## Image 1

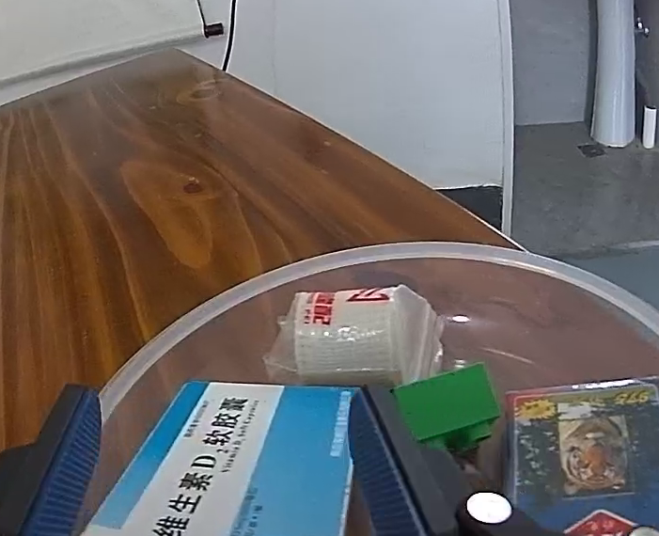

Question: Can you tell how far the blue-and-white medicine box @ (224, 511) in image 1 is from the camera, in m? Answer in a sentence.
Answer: The z-distance from the camera to the blue-and-white medicine box @ (224, 511) in image 1 is 0.14 meters.

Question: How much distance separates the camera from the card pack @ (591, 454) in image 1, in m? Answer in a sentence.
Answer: The camera depth at the card pack @ (591, 454) in image 1 is 0.16 meters.

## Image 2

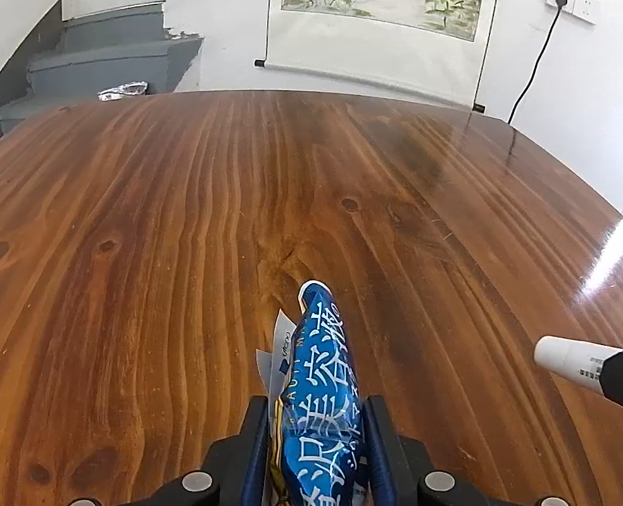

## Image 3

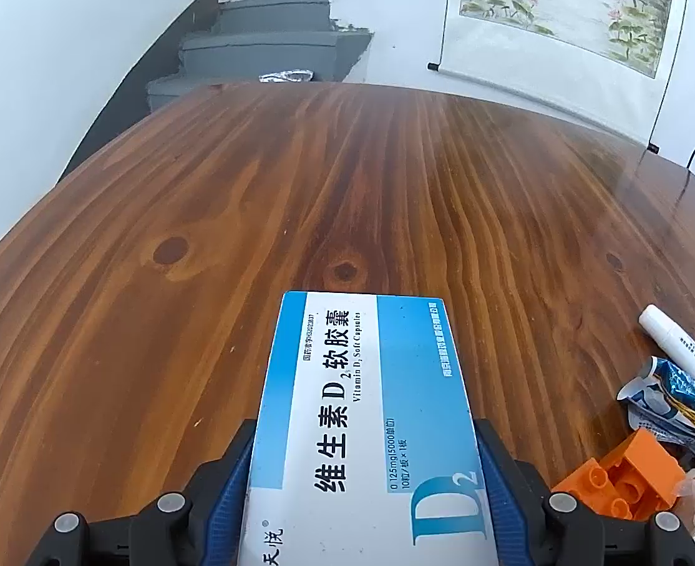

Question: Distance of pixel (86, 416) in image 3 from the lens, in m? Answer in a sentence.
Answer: Measured from the camera, pixel (86, 416) in image 3 is 0.14 meters away.

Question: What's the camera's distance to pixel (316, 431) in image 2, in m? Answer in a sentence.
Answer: Looking through the camera, pixel (316, 431) in image 2 is about 0.09 meters away.

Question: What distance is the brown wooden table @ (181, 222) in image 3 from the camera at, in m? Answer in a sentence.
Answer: The range from the camera to the brown wooden table @ (181, 222) in image 3 is 0.25 meters.

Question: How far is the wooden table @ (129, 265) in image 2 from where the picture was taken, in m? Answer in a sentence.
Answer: The camera sees the wooden table @ (129, 265) in image 2 at a depth of 0.25 meters.

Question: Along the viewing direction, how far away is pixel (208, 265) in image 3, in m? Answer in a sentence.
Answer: Pixel (208, 265) in image 3 appears at a camera distance of 0.21 meters.

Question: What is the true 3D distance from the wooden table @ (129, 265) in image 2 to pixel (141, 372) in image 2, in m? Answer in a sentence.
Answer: The wooden table @ (129, 265) in image 2 and pixel (141, 372) in image 2 sit about 0.09 meters from each other.

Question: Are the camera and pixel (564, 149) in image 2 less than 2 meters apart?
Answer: Yes.

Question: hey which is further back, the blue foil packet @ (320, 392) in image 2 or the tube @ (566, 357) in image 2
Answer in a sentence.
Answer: Between the blue foil packet @ (320, 392) in image 2 and the tube @ (566, 357) in image 2, the greater distance from the camera belongs to the tube.

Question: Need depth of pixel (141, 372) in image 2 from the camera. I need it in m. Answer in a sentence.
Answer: Pixel (141, 372) in image 2 appears at a camera distance of 0.18 meters.

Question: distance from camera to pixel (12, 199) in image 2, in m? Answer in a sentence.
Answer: Relative to the camera, pixel (12, 199) in image 2 sits at a depth of 0.32 meters.

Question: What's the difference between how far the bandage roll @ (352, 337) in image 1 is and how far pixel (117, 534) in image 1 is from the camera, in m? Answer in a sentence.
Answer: The distance from the camera to the bandage roll @ (352, 337) in image 1 exceeds that to pixel (117, 534) in image 1 by 0.08 meters.

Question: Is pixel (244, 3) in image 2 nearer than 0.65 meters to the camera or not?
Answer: No.

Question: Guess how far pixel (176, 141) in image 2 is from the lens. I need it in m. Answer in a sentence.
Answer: The range from the camera to pixel (176, 141) in image 2 is 0.44 meters.

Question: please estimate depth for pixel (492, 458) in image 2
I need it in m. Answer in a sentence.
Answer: Along the camera's viewing axis, pixel (492, 458) in image 2 is 0.16 meters out.

